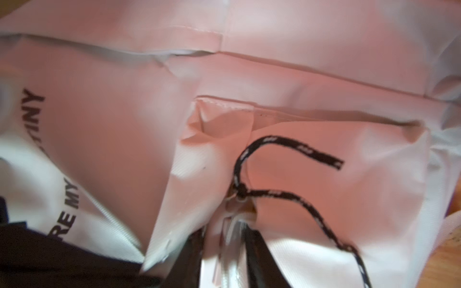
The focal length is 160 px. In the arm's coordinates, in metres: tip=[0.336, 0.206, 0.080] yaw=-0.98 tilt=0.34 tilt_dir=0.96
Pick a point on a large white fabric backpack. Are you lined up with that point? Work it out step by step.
Large white fabric backpack: at (148, 92)
Going straight down, the gripper lands at: (223, 231)
Error right in the picture ≈ -0.049 m
Error up in the picture ≈ 0.076 m
Picture right, in the arm's axes = (cos(yaw), sin(yaw)) = (cos(-0.98), sin(-0.98)) = (0.557, -0.830)
Picture up, in the arm's axes = (-sin(yaw), cos(yaw)) = (0.830, 0.557)
Move = error right × picture right + error up × picture up = -0.049 × (0.557, -0.830) + 0.076 × (0.830, 0.557) = (0.036, 0.083) m
New position = tip + move = (0.336, 0.206) + (0.036, 0.083) = (0.372, 0.289) m
Distance to move = √(0.036² + 0.083²) = 0.090 m
Lined up (within 0.02 m)? 0.090 ≥ 0.02, so no
